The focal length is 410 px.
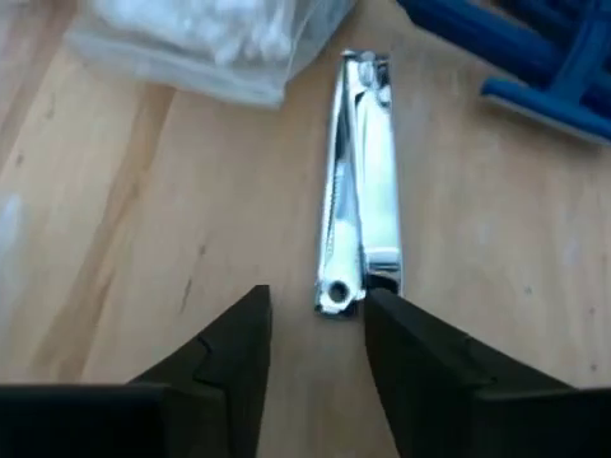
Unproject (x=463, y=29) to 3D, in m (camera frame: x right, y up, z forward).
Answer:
(0.049, 0.062, 0.130)

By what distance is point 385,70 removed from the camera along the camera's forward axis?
0.131 m

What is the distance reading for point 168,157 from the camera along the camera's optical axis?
4.94 inches

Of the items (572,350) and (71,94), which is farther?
(71,94)

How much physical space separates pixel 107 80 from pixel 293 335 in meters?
0.106

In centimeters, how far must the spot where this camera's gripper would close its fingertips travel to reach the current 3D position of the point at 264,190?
3.6

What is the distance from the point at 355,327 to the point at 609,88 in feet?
0.315

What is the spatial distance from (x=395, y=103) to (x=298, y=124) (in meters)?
0.031

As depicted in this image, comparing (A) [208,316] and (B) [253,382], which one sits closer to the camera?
(B) [253,382]

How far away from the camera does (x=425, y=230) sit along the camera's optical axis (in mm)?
117

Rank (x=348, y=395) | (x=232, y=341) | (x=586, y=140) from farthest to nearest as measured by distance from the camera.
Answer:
(x=586, y=140)
(x=348, y=395)
(x=232, y=341)

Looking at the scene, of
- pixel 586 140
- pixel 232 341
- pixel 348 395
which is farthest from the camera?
pixel 586 140

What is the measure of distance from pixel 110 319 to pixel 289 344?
0.163ft

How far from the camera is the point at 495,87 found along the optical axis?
0.389 ft

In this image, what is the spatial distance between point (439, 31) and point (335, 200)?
6.7cm

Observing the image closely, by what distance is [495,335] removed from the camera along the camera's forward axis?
10.8 cm

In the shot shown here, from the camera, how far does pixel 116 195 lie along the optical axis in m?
0.121

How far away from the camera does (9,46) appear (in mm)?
141

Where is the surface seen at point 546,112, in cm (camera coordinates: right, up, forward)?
(6.6, 3.2, 11.6)

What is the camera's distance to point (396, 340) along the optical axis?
0.272ft

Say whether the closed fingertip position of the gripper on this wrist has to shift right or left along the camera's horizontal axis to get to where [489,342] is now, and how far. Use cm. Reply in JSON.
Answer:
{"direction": "right", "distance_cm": 4.4}

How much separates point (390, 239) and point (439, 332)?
3.9 centimetres

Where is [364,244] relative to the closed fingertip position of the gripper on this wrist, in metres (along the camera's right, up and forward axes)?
(0.013, 0.015, 0.003)

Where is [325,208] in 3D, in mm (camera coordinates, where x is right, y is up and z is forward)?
(5, 6, 117)

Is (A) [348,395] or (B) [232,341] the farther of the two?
(A) [348,395]

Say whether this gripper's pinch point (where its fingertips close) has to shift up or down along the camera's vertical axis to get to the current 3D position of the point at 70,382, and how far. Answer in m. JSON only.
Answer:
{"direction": "down", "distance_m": 0.022}

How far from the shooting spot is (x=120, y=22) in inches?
4.73
